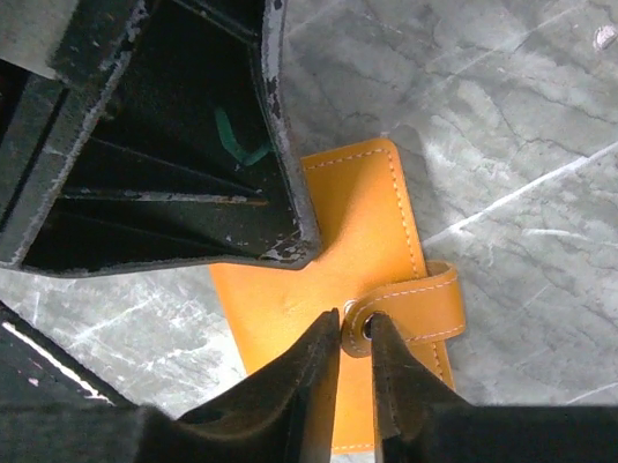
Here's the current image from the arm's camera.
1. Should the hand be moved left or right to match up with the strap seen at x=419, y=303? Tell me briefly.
Right, judging by the image.
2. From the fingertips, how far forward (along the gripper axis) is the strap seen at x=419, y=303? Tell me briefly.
The strap seen at x=419, y=303: 9 mm.
